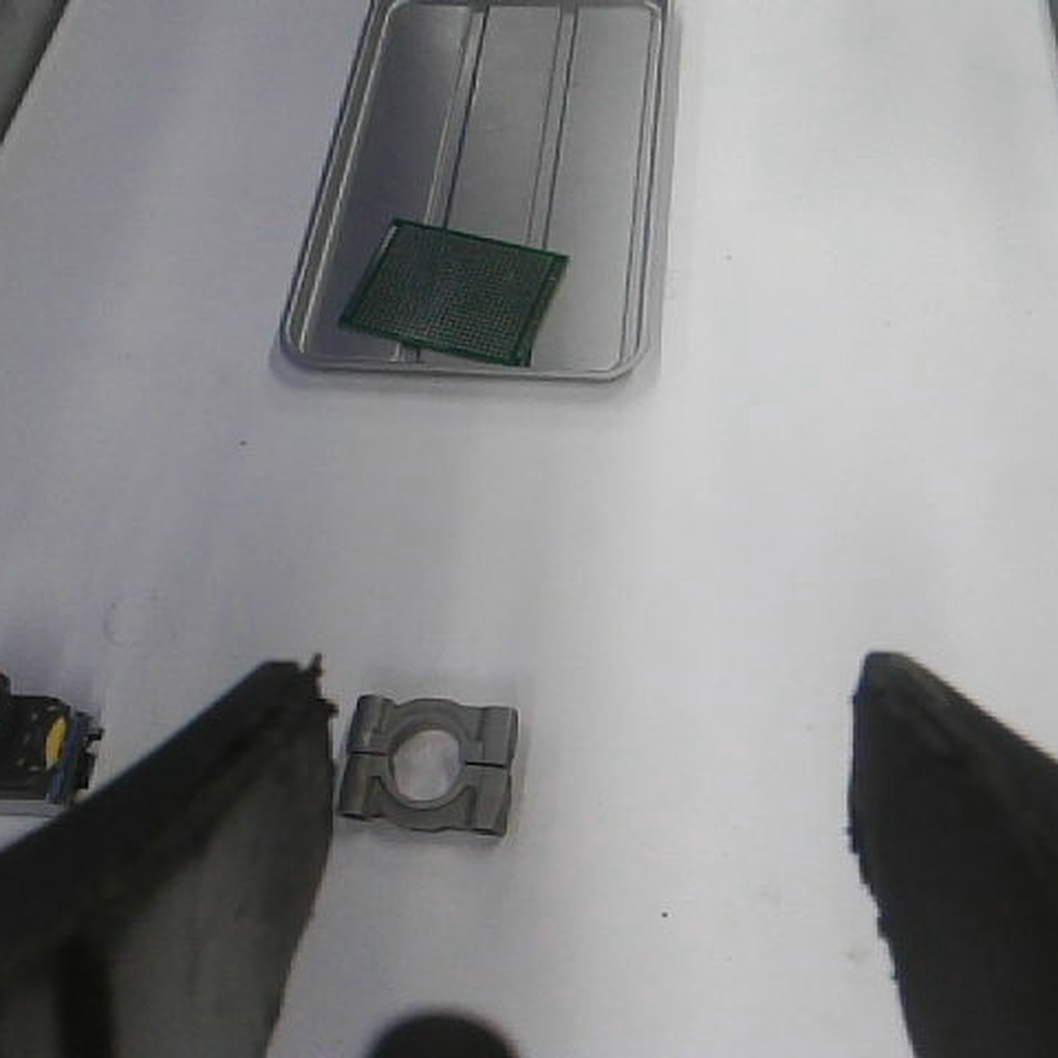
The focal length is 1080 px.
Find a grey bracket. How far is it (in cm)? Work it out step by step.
Location: (488, 732)
Endpoints: (349, 756), (509, 773)
Apparent span = sqrt((509 - 349)**2 + (773 - 756)**2) = 161 px
Physical span ~ 5.1 cm
Distance = focal length * physical span / apparent span = 1080 * 5.1 / 161 = 34.2 cm
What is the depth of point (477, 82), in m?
0.506
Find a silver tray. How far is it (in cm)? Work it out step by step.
Location: (512, 120)
Endpoints: (324, 177), (663, 192)
Apparent span = sqrt((663 - 324)**2 + (192 - 177)**2) = 339 px
Physical span ~ 14.8 cm
Distance = focal length * physical span / apparent span = 1080 * 14.8 / 339 = 47.2 cm
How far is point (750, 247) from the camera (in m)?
0.451
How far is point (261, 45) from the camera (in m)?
0.529
